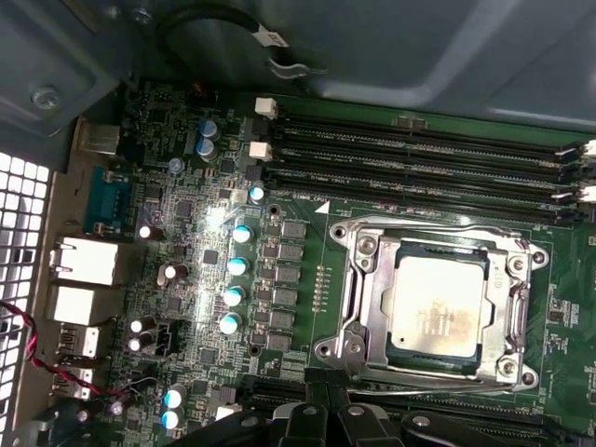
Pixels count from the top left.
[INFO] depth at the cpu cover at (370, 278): 167 millimeters
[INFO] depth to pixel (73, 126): 149 millimeters
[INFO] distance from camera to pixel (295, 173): 176 millimeters
